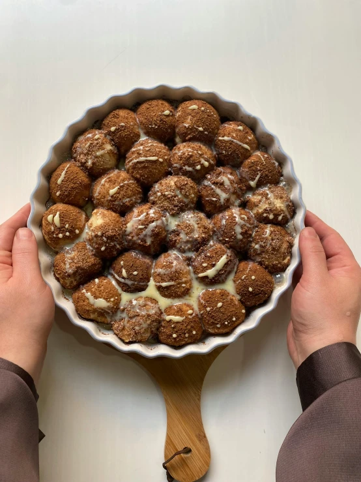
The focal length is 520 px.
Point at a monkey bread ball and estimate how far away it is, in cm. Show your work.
Pixel: (145, 229)
Endpoints: (142, 204), (148, 254)
Apparent span = sqrt((148 - 142)^2 + (254 - 204)^2) = 50 px
True span: about 4.9 cm
Distance = focal length * true span / apparent span = 520 * 4.9 / 50 = 51.0 cm
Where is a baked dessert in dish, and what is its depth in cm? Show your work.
Pixel: (169, 222)
Endpoints: (43, 234), (294, 210)
Apparent span = sqrt((294 - 43)^2 + (234 - 210)^2) = 252 px
True span: about 25.3 cm
Distance = focal length * true span / apparent span = 520 * 25.3 / 252 = 52.2 cm
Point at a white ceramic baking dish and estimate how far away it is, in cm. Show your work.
Pixel: (65, 149)
Endpoints: (151, 357), (169, 87)
Apparent span = sqrt((169 - 151)^2 + (357 - 87)^2) = 271 px
True span: about 27.5 cm
Distance = focal length * true span / apparent span = 520 * 27.5 / 271 = 52.8 cm
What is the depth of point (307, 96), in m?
0.612
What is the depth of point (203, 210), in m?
0.538
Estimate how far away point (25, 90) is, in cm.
60.1
